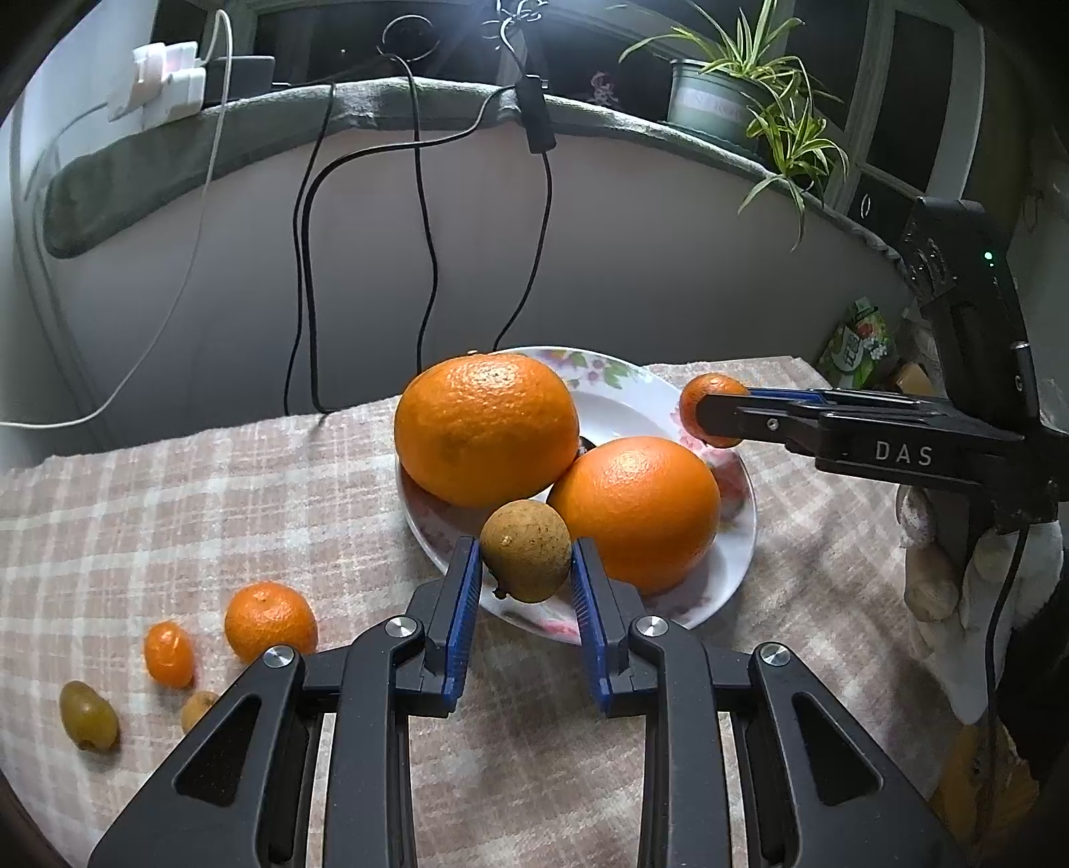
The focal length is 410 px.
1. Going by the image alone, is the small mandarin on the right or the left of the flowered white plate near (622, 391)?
Left
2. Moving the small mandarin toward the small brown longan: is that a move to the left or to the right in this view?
Right
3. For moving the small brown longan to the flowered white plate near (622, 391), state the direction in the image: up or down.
Up
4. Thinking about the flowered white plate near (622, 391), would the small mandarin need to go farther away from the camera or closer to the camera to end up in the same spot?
Farther
